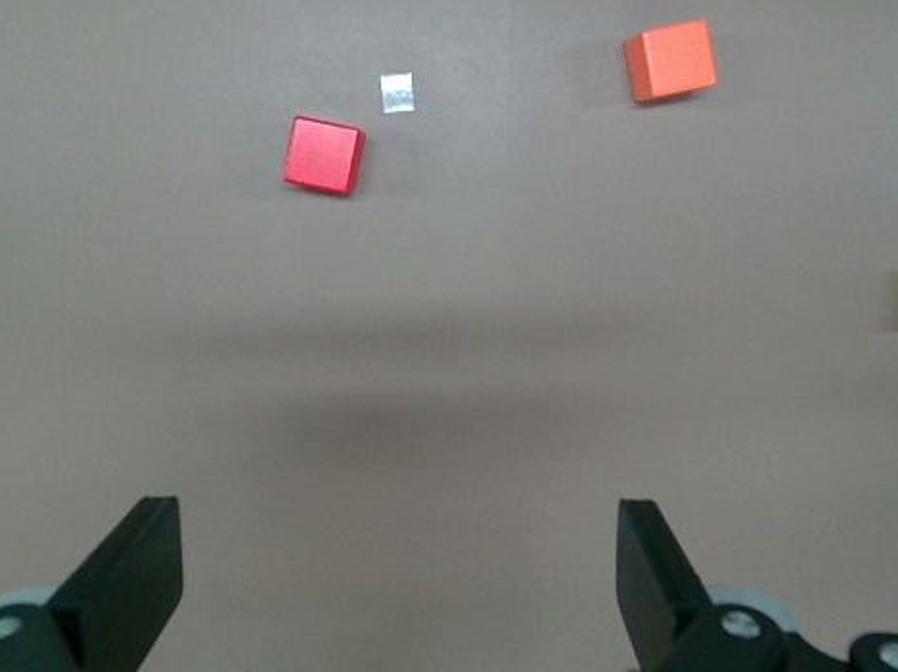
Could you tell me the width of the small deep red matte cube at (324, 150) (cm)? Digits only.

5.3

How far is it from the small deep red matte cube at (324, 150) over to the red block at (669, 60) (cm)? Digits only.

26.3

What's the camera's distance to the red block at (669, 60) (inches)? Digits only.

21.6

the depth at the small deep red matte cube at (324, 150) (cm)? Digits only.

54.2

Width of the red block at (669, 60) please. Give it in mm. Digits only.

62

